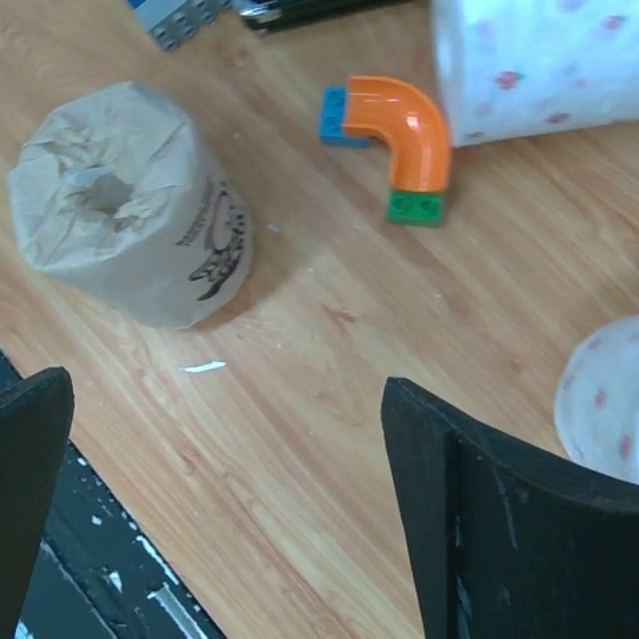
To give the orange curved brick at [392, 112] more sideways clearance from the white roll at [553, 65], which way should the orange curved brick at [392, 112] be slid in the image, right or left?
=> Left
In a left-right flipped copy of this picture, which side would the white roll at [553, 65] be on relative to the orange curved brick at [392, 112], left or right?
=> Left
Which of the tan paper-wrapped roll at [129, 209] or the orange curved brick at [392, 112] sits with a smaller gap to the image's lower border?
=> The tan paper-wrapped roll
Turning the picture 90 degrees clockwise into portrait, which half would hold the tan paper-wrapped roll at [129, 209], the top or bottom?
=> Top
Suppose a robot must pull the tan paper-wrapped roll at [129, 209], not push it, so it ends up further off-centre in the image. Which side of the tan paper-wrapped roll at [129, 209] should the gripper hold, right or left?
=> Left
